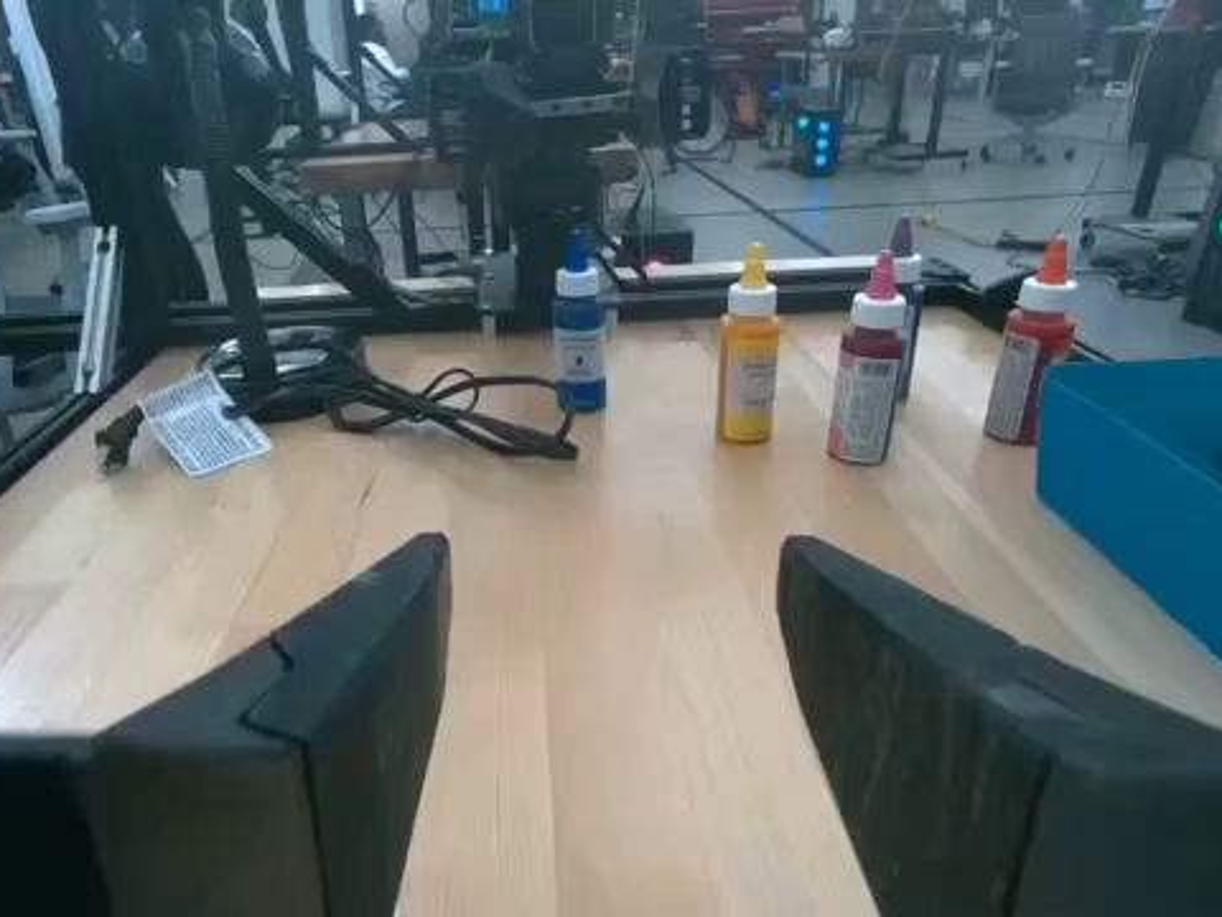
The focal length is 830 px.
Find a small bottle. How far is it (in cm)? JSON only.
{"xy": [1039, 329], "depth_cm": 45.2}
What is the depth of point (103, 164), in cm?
68.1
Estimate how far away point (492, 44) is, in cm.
55.3
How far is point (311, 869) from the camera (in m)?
0.063
